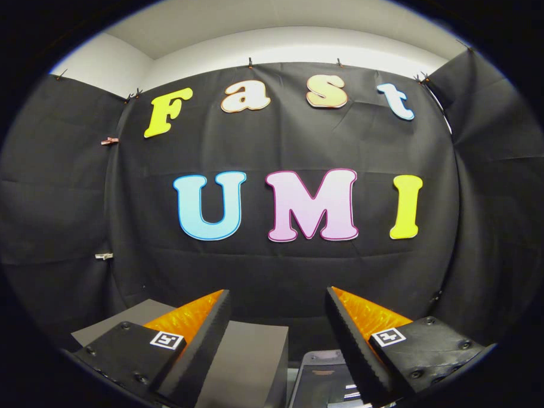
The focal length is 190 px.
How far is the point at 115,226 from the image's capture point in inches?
29.25

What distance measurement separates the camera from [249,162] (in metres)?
0.70

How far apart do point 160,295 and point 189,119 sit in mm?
995

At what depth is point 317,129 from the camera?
673mm

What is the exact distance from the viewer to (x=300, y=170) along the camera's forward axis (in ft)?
2.23

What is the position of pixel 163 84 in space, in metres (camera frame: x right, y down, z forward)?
(-0.658, -0.823, 0.769)

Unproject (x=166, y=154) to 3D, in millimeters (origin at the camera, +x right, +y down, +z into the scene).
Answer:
(-478, -259, 743)

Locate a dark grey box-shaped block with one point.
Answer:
[244, 364]

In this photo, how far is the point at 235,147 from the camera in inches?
27.79

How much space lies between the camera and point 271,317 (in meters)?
0.69

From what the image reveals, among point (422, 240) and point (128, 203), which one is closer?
point (422, 240)

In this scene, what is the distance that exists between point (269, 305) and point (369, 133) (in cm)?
90.4

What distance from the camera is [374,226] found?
0.65 metres

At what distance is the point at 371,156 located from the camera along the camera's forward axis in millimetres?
650

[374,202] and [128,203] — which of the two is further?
[128,203]

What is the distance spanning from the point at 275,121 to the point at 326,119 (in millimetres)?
201

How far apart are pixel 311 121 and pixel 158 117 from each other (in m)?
0.75
